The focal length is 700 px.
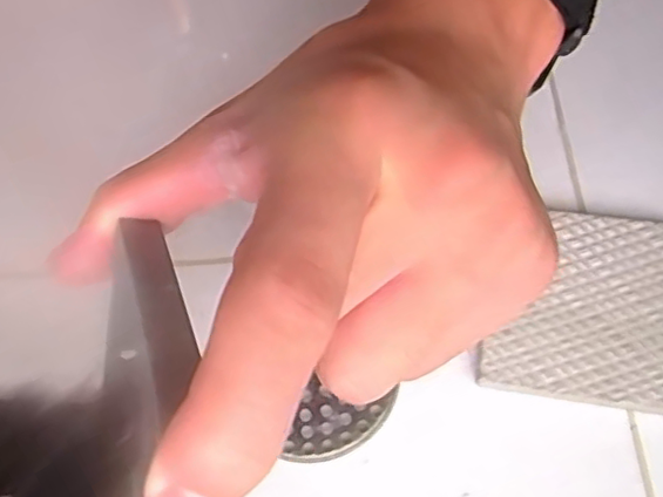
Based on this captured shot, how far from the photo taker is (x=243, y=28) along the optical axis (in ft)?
1.45

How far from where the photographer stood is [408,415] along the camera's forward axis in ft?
0.93

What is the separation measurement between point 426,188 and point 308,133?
26 mm

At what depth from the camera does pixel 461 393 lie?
28.6 cm

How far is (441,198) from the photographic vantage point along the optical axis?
0.14 m

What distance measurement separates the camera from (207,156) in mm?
175

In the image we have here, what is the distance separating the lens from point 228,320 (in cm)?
11.1

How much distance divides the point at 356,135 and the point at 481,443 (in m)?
0.18

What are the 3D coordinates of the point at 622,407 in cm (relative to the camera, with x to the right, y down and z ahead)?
(11.4, 6.2, 27.8)

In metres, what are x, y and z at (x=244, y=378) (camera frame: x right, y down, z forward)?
(-0.013, 0.020, 0.108)

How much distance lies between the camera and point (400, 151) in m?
0.14

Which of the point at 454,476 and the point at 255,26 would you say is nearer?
the point at 454,476

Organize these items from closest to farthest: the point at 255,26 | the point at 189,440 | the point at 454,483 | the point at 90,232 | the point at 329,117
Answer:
the point at 189,440
the point at 329,117
the point at 90,232
the point at 454,483
the point at 255,26

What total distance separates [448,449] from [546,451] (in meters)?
0.04

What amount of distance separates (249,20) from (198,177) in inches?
11.50

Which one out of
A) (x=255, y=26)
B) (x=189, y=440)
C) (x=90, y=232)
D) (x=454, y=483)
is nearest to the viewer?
(x=189, y=440)

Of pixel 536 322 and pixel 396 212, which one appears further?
pixel 536 322

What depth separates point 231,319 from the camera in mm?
111

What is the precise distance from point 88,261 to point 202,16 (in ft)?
0.97

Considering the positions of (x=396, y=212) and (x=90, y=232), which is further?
(x=90, y=232)

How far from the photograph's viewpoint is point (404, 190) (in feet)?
0.45

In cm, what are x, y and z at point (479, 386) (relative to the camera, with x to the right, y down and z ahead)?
(6.0, 5.6, 28.5)

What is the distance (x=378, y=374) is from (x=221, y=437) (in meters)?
0.05
